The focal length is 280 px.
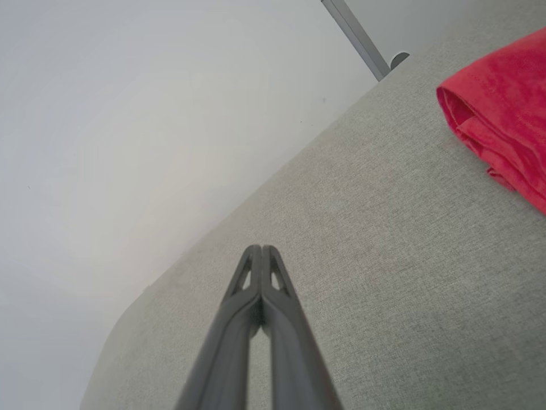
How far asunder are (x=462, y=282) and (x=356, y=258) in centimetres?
7.4

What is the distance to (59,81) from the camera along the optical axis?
0.514 meters

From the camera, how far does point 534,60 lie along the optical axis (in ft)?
0.523

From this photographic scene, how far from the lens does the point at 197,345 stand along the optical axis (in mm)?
314

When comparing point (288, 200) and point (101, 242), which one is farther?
point (101, 242)

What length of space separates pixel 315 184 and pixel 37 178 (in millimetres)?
615

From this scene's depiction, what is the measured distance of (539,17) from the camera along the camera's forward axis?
234 millimetres

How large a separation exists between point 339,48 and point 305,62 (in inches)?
2.64

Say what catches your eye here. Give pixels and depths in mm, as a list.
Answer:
- garment (542,107): 158 mm

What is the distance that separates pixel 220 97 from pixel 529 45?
20.20 inches

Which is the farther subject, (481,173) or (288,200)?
(288,200)

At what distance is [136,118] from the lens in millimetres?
592

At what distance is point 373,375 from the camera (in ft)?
0.564

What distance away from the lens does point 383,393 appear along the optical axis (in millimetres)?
163

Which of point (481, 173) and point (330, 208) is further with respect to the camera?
point (330, 208)

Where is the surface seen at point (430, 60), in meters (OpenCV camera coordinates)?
(0.172, -0.158, 0.313)

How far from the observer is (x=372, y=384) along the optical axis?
6.67 inches

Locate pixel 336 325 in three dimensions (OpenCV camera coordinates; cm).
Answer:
(4.6, 8.7, 20.6)
